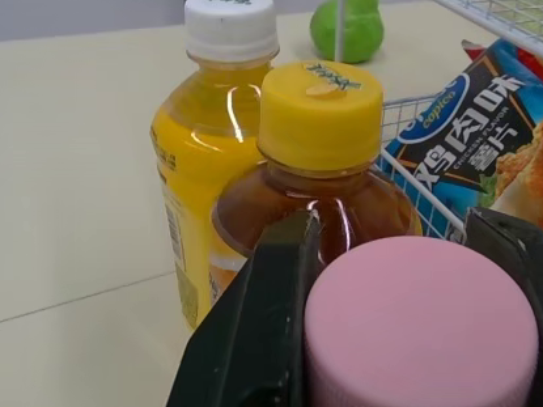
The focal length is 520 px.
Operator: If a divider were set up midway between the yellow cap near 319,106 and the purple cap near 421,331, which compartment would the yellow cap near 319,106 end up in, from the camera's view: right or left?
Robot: left
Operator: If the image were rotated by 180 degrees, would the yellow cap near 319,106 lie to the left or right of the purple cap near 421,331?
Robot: right
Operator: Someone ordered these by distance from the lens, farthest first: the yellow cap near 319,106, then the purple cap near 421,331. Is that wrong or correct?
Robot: correct
